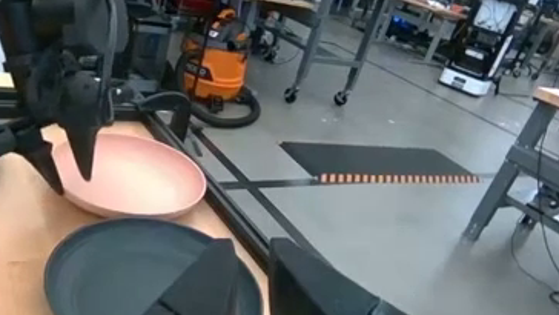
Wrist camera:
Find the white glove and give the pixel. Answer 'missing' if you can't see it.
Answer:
missing
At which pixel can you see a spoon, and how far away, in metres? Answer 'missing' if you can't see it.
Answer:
missing
Where in the image do you see the vacuum cleaner, and how far from the camera (in metres)? Answer 'missing' if you can't see it.
Answer:
x=214, y=68, 3.16 m
